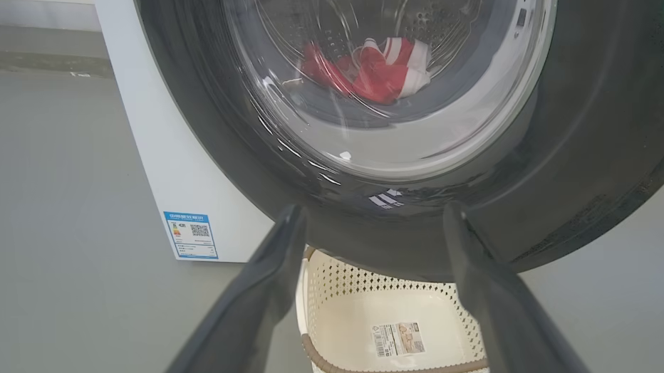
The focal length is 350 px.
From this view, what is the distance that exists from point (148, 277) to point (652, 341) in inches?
34.56

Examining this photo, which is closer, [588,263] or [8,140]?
[588,263]

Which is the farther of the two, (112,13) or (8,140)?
(8,140)

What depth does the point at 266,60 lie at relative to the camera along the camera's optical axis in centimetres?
40.4

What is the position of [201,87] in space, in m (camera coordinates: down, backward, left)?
(-0.108, -0.386, 0.141)

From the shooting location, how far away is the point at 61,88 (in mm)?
1142

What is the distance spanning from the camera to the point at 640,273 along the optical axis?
648mm

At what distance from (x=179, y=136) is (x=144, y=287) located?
0.995 feet

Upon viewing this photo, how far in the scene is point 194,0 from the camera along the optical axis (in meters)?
0.343

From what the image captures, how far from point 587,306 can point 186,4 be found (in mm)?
773

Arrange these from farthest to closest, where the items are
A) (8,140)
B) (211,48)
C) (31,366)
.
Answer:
(8,140) > (31,366) > (211,48)

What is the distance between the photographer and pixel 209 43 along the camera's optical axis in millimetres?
368

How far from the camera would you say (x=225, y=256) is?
644mm

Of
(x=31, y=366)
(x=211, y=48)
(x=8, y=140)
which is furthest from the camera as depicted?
(x=8, y=140)

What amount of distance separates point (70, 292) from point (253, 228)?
12.72 inches

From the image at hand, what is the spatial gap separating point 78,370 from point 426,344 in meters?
0.499

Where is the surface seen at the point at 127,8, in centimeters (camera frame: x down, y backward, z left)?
(-18.8, -37.1, 21.5)

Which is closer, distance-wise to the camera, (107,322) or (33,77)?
(107,322)

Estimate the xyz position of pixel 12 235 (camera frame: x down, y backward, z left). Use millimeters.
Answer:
(91, -711, 601)

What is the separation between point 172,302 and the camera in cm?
61.3

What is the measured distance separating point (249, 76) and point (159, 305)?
42.3 centimetres

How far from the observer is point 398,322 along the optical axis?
578 millimetres

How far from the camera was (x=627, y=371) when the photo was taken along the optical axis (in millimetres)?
510
